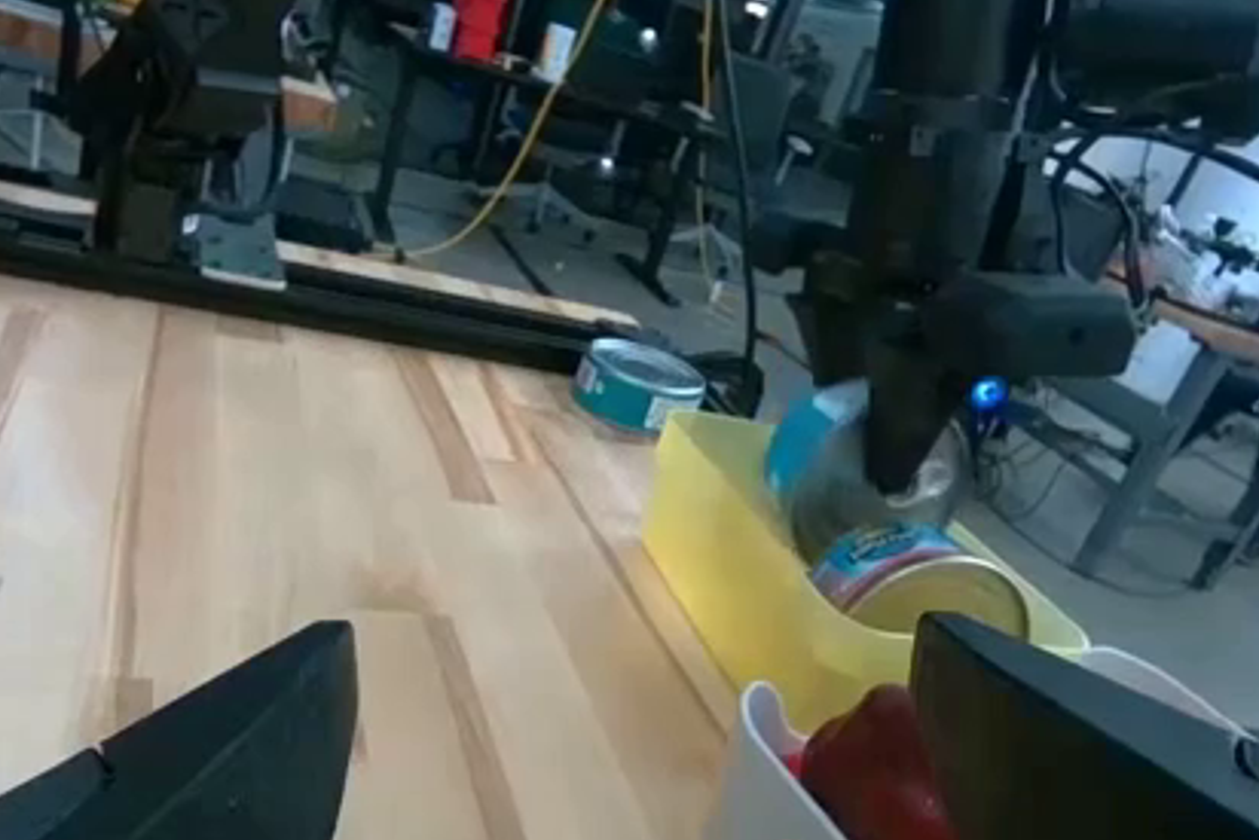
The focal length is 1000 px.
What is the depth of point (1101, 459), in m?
3.58
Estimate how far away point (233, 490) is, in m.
0.43
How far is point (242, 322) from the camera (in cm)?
61.2
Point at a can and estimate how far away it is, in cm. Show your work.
Location: (640, 383)
Edge pixels: (578, 368), (694, 407)
Size in the image = sqrt((694 - 578)^2 + (407 - 368)^2) = 122 px
Real size: about 7.9 cm
Depth = focal length * real size / size in the image = 1000 * 7.9 / 122 = 64.8 cm
